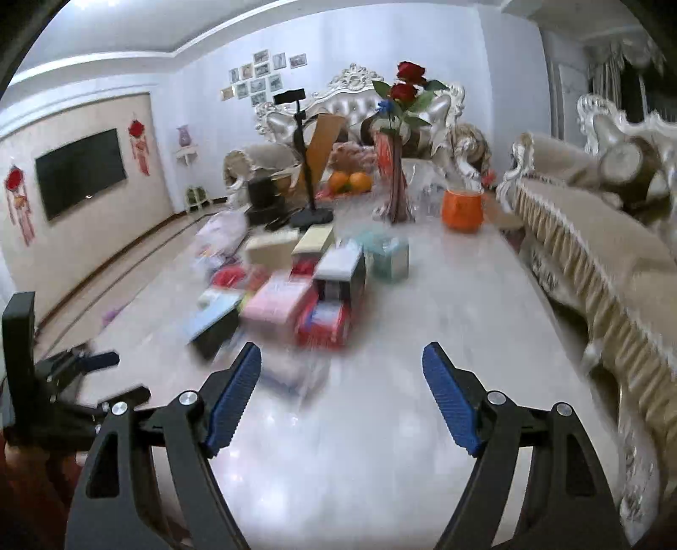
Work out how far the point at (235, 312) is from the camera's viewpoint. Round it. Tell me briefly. The depth is 29 centimeters.
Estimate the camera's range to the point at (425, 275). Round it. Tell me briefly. 38 centimeters from the camera.
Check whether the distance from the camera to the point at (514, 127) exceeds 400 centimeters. nope
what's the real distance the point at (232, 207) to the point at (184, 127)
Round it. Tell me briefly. Approximately 237 centimeters.
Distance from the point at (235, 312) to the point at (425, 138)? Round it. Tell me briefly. Somewhere around 181 centimeters.
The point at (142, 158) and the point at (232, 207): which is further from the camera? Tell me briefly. That would be the point at (142, 158).
